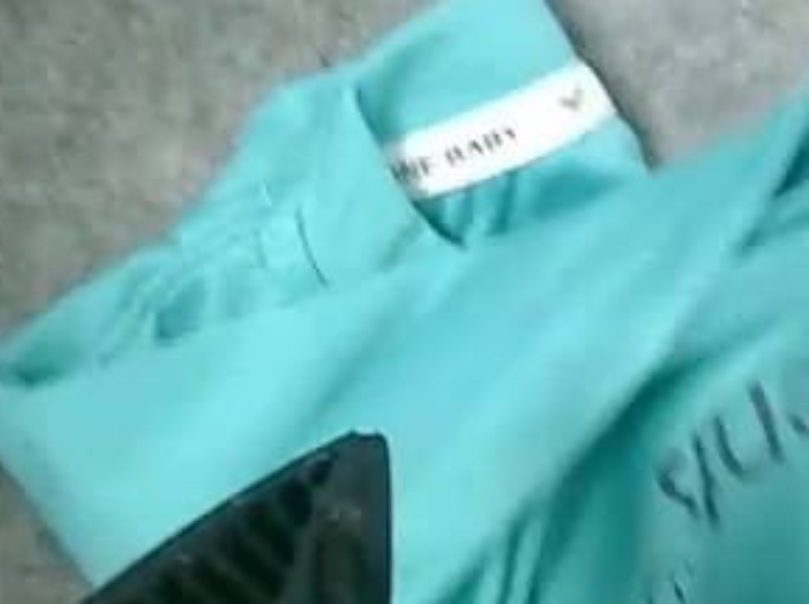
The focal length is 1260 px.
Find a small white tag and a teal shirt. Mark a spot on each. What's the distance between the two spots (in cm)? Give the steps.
Small white tag: pixel (502, 135), depth ≈ 20.8 cm
Teal shirt: pixel (471, 199), depth ≈ 20.8 cm
Difference across the image ≈ 1.2 cm
Depth difference = 20.8 − 20.8 = 0.0 cm
Total distance = √(difference across the image² + depth difference²) = √(1.2² + 0.0²) = 1.2 cm
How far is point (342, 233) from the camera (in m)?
0.203
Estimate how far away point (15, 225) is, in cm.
21.6
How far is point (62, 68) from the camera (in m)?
0.217
